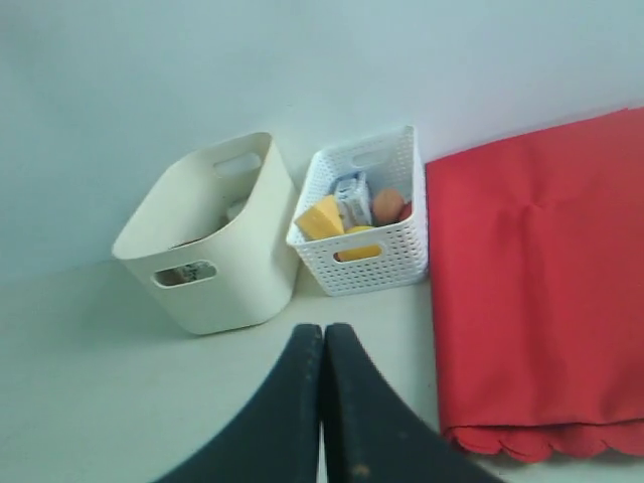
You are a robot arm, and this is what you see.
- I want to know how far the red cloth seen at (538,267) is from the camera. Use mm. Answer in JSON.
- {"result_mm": 475}
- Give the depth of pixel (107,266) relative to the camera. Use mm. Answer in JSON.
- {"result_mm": 881}
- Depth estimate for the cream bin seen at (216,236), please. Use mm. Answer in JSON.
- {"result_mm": 503}
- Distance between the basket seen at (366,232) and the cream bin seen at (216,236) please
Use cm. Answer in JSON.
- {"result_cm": 15}
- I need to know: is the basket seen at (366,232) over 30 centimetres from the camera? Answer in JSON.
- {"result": true}
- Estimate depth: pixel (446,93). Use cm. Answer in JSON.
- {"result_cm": 62}
